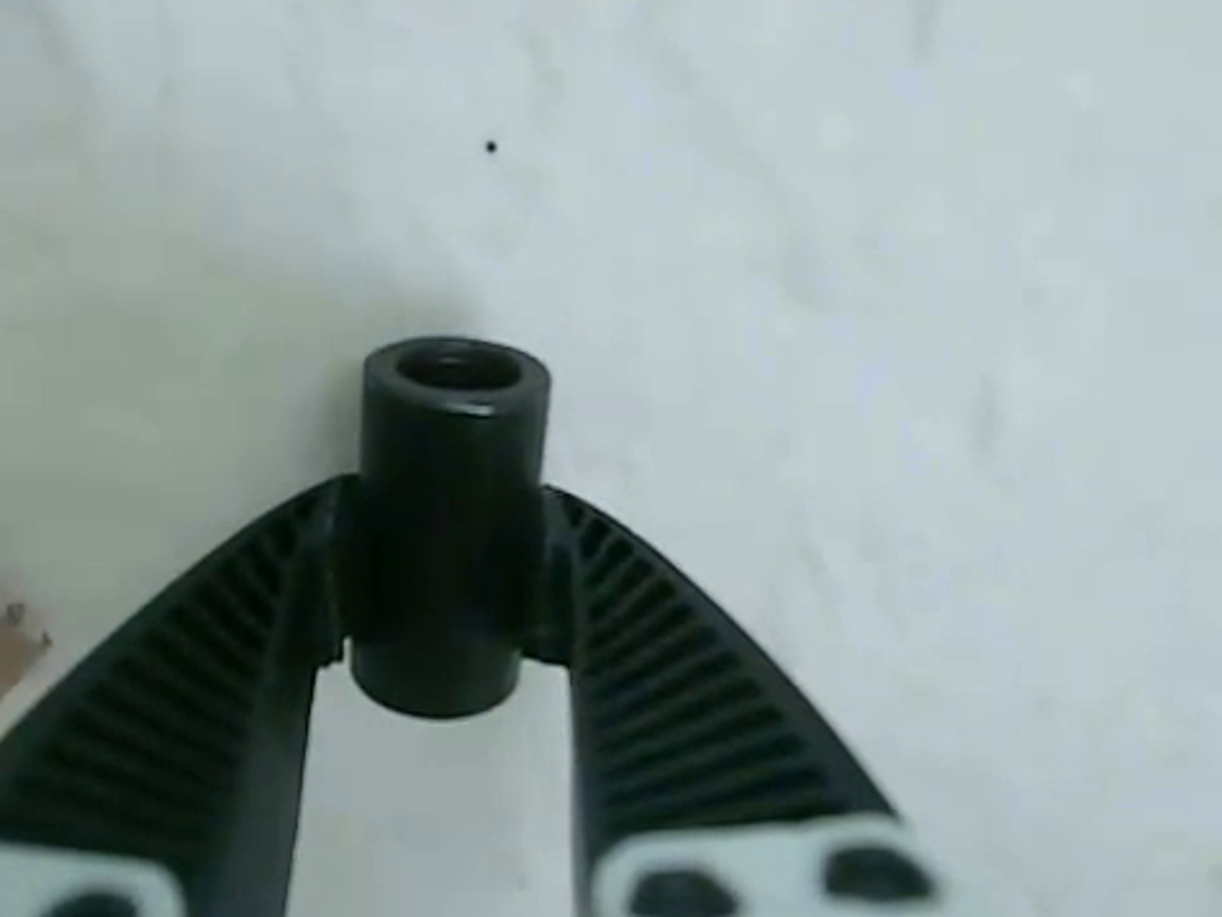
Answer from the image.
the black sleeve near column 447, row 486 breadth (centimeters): 2.1
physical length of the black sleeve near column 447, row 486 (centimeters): 4.0
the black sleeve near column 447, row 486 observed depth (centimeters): 11.2
